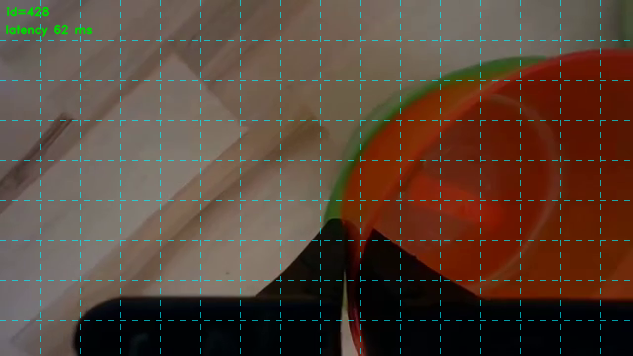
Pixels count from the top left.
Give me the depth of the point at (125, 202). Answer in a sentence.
I'd say 145 mm.
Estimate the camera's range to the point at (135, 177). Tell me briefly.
Looks like 141 mm.
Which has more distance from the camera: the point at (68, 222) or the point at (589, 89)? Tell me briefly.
Farther: the point at (68, 222)
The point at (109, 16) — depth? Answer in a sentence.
It's 117 mm away.
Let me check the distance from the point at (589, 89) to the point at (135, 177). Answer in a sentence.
That's roughly 175 mm.
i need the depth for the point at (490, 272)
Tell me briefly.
Close to 139 mm.
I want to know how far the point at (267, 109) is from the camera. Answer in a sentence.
The depth is 135 mm.
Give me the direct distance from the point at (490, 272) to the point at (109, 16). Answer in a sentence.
They're about 184 mm apart.
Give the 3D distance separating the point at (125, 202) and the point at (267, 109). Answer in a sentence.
The distance is about 78 mm.
